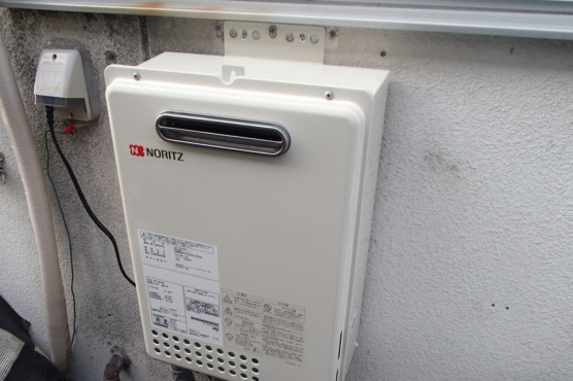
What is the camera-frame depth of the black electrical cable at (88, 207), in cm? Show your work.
Opposite edges: (45, 109), (128, 283)
Actual size parallel to the image plane ≈ 35.9 cm
Size in pixels = sqrt((128 - 45)^2 + (283 - 109)^2) = 193 px
Focal length ≈ 530 px
Distance = focal length * actual size / size in pixels = 530 * 35.9 / 193 = 98.6 cm
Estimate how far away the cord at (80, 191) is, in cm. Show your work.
Opposite edges: (45, 106), (129, 283)
Actual size parallel to the image plane ≈ 36.3 cm
Size in pixels = sqrt((129 - 45)^2 + (283 - 106)^2) = 196 px
Distance = focal length * actual size / size in pixels = 530 * 36.3 / 196 = 98.2 cm
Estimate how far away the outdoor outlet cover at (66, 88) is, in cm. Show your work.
Opposite edges: (66, 47), (66, 120)
Actual size parallel to the image plane ≈ 12.0 cm
Size in pixels = 120 - 47 = 73 px
Distance = focal length * actual size / size in pixels = 530 * 12.0 / 73 = 87.1 cm
